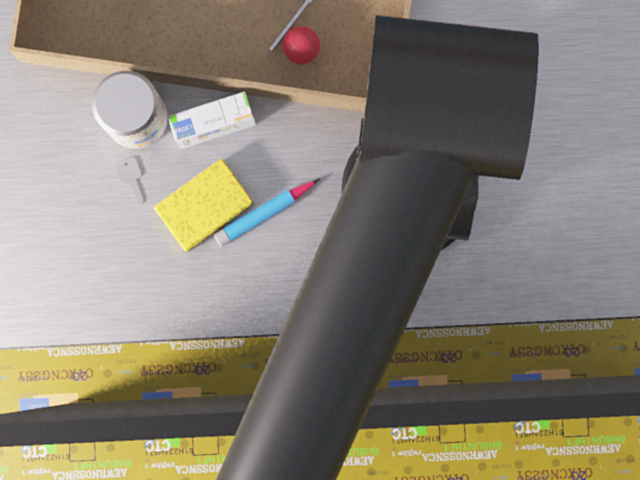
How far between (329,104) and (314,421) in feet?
2.218

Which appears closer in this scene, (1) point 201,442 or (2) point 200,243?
(2) point 200,243

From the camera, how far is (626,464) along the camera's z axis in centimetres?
268.2

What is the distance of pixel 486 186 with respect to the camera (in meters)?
2.077

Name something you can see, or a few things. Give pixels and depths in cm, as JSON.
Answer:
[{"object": "ball", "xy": [301, 45], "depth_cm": 204.4}, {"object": "marker", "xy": [261, 213], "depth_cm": 206.0}]

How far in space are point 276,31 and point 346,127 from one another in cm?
12.6

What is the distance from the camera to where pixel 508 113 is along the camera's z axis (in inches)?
54.42

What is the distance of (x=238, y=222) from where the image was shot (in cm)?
206.1

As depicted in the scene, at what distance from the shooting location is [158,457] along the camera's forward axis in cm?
268.4

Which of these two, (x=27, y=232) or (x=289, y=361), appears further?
(x=27, y=232)

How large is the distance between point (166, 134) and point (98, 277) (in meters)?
0.167

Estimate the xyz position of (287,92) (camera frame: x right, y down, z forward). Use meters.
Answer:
(-0.033, -0.151, 2.017)

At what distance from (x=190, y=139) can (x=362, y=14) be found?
23.1 centimetres

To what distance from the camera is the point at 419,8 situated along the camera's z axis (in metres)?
2.089

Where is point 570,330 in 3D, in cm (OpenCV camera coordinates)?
(34.3, 12.4, 269.3)

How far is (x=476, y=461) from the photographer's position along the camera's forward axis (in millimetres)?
2683

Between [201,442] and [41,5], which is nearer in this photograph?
[41,5]

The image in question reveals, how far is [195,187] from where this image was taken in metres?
2.051
